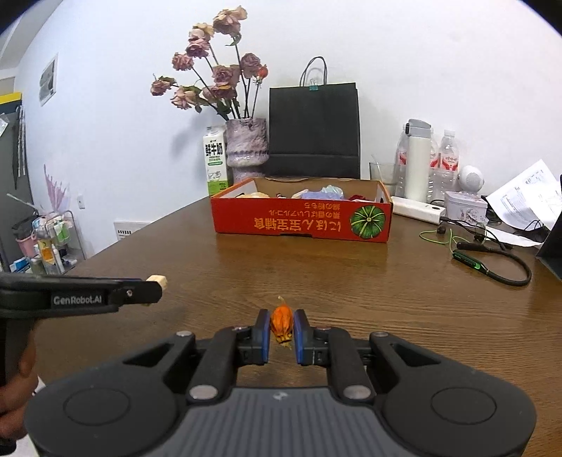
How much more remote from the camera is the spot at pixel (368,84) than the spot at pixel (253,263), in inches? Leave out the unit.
9.5

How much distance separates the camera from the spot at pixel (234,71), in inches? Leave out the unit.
22.0

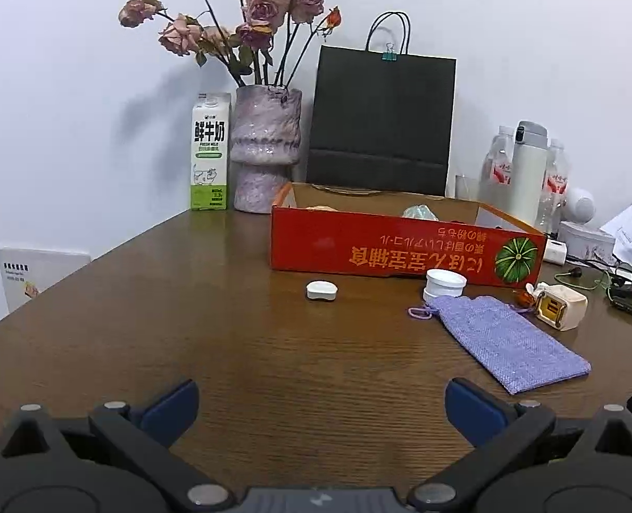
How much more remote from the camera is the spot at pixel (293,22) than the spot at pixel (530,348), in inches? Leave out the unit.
11.7

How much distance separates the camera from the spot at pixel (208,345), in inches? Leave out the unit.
10.6

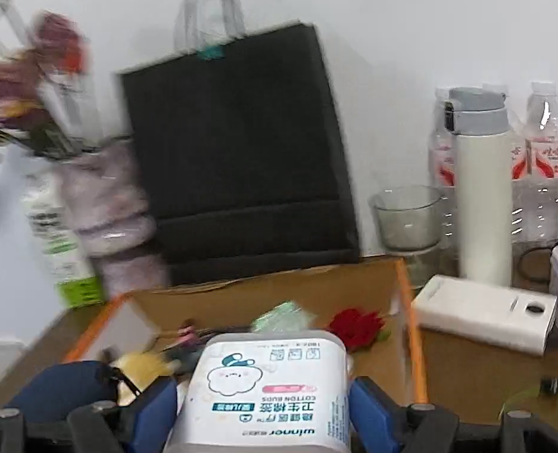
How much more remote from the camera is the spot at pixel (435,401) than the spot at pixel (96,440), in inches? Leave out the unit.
10.7

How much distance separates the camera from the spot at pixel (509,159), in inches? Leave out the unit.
16.2

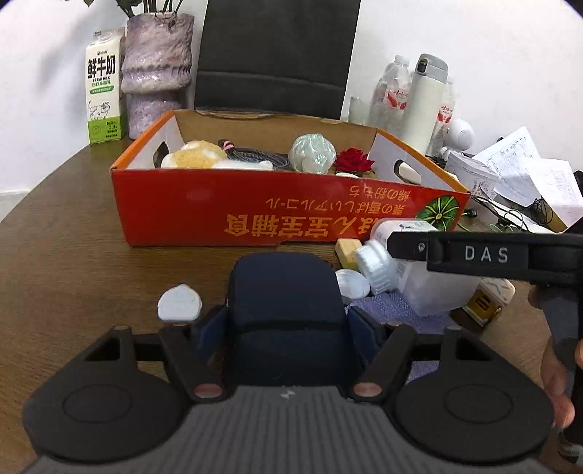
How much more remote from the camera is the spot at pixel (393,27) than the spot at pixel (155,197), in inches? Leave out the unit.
9.3

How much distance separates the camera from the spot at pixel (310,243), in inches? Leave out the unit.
9.4

